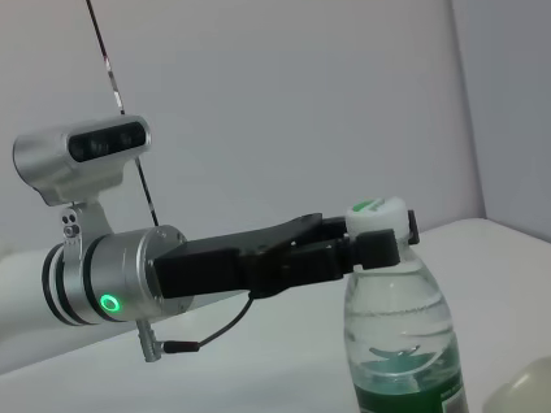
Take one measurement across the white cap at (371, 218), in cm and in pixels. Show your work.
True size ≈ 3.1 cm
Opposite edges: (345, 218), (407, 218)
Apparent size = 407 - 345 = 62 px
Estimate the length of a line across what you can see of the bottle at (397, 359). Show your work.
True size ≈ 5.7 cm
Opposite edges: (351, 369), (457, 348)
Apparent size = √((457 - 351)² + (369 - 348)²) = 108 px
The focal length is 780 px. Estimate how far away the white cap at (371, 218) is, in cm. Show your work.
Depth = focal length · true size / apparent size = 780 · 3.1 / 62 = 39.0 cm
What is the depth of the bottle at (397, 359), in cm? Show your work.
Depth = focal length · true size / apparent size = 780 · 5.7 / 108 = 41.2 cm
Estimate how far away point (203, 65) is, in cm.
79.9
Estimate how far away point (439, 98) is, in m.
0.861
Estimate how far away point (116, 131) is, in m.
0.495
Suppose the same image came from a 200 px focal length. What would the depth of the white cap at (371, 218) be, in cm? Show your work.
Depth = focal length · true size / apparent size = 200 · 3.1 / 62 = 10.0 cm
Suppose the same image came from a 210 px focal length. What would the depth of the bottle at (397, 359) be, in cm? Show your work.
Depth = focal length · true size / apparent size = 210 · 5.7 / 108 = 11.1 cm
